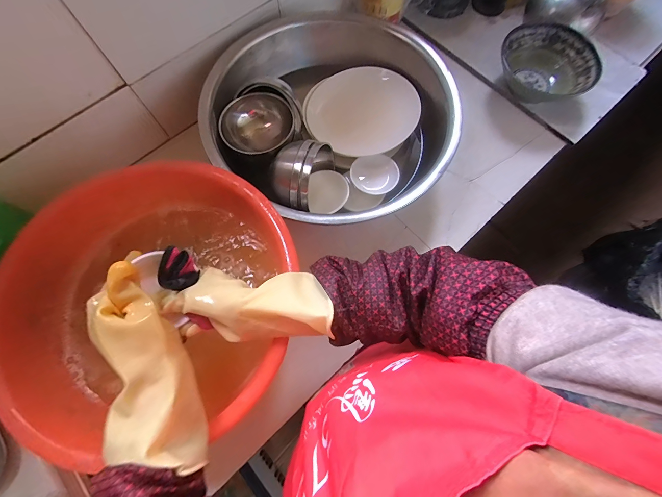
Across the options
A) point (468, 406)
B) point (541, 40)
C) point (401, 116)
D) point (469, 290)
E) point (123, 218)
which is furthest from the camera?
point (541, 40)

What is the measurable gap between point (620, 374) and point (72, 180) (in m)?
0.814

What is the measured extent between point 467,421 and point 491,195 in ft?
1.726

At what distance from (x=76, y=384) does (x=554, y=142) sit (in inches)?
38.41

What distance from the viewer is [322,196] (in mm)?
586

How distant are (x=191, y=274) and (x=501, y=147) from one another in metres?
0.653

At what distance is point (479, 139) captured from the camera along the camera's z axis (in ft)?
2.121

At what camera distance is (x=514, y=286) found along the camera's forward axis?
0.912ft

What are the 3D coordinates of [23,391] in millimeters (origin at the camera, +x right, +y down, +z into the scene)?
(-399, 186, 392)

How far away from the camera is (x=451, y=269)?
295 millimetres

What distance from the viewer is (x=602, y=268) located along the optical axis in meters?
0.960

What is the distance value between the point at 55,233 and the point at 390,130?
0.595 meters

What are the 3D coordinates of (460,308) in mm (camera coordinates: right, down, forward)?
(114, 53, 266)

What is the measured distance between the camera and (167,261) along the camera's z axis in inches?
13.73

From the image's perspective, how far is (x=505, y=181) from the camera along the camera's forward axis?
61.9 cm

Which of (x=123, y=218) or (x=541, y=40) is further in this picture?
(x=541, y=40)

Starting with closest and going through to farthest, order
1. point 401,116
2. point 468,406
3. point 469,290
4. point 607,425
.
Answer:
point 607,425 < point 468,406 < point 469,290 < point 401,116

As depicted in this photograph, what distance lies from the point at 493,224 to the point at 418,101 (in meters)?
0.941

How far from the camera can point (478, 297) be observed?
0.269m

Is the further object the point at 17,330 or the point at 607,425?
the point at 17,330

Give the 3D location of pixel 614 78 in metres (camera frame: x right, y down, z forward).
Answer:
(0.612, -0.366, 0.653)

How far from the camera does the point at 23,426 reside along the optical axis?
1.212 ft
